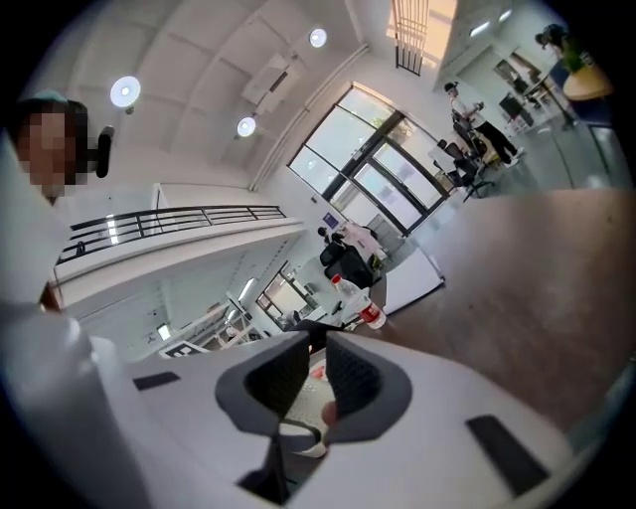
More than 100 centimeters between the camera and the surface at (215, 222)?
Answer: yes
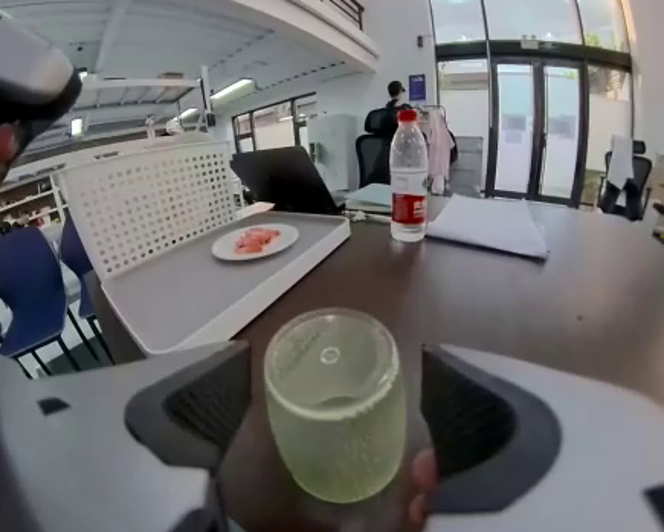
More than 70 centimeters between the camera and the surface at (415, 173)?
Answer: no
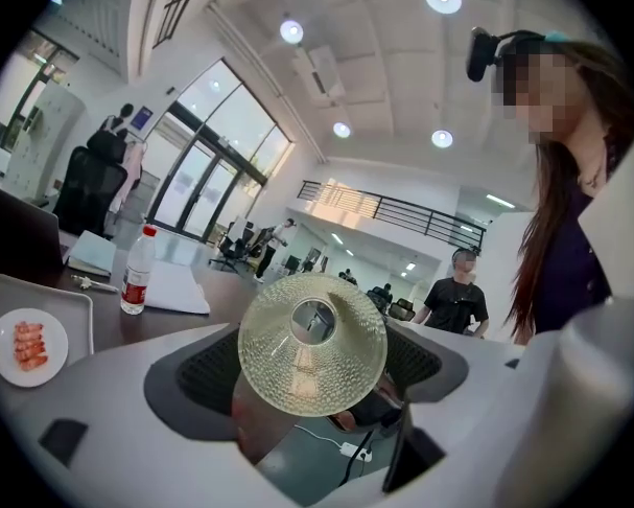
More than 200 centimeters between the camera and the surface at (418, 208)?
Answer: yes
